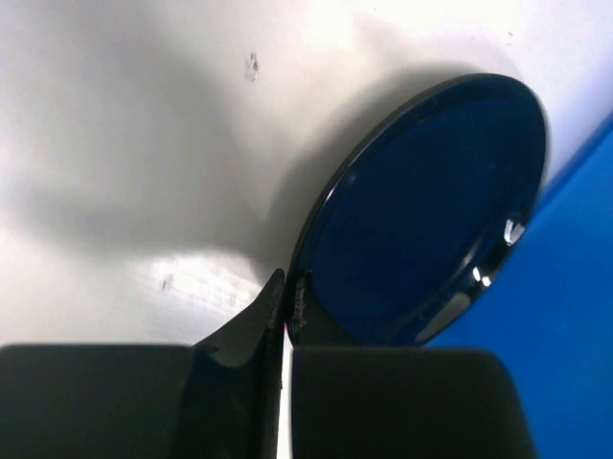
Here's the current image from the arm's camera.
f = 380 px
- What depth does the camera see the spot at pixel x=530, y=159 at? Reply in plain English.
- It's roughly 18.9 cm from the lens.
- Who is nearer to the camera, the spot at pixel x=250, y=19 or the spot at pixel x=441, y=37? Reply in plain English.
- That's the spot at pixel x=250, y=19.
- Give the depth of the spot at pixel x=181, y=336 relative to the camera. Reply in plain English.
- Looks like 15.6 cm.
